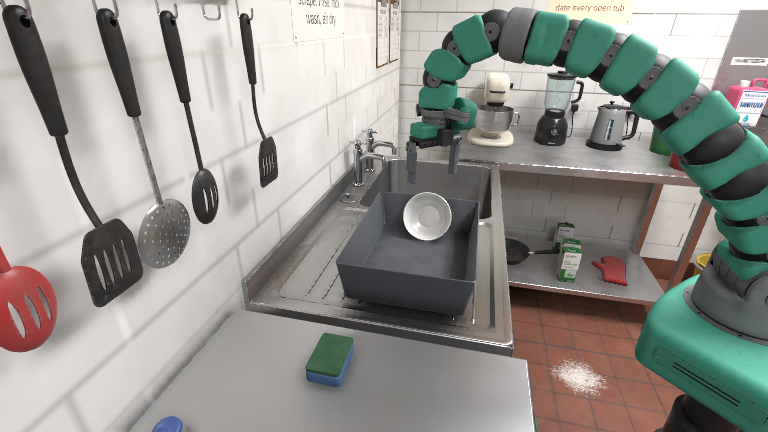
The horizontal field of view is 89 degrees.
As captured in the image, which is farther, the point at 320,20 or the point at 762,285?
the point at 320,20

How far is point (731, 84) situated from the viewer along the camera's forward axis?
2046mm

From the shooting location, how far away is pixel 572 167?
72.53 inches

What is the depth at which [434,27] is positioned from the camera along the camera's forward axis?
226.2cm

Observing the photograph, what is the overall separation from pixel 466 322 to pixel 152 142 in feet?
2.333

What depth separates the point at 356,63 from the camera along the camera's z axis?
1573 mm

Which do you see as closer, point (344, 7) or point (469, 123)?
point (469, 123)

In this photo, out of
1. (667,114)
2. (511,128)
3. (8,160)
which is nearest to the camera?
(8,160)

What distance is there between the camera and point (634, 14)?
202.4 centimetres

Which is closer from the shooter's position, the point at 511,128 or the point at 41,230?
the point at 41,230

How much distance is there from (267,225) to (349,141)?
641 millimetres

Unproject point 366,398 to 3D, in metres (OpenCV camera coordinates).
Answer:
(-0.030, 0.315, 0.680)

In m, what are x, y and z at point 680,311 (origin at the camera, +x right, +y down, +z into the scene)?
(0.568, 0.183, 0.756)

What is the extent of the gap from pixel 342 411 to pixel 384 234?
65.1 cm

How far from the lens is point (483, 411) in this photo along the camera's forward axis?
0.660 metres

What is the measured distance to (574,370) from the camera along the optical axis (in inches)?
74.96

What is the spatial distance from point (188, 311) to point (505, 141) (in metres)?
1.794

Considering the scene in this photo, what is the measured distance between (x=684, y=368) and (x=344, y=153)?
121.2 centimetres

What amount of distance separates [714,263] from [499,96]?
142.5cm

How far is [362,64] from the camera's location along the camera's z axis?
1653 millimetres

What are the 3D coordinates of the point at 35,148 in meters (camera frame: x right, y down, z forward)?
(-0.401, -0.078, 0.454)

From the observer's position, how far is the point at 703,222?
72.59 inches

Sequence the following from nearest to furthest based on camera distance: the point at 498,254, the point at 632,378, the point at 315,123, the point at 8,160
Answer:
the point at 8,160, the point at 498,254, the point at 315,123, the point at 632,378
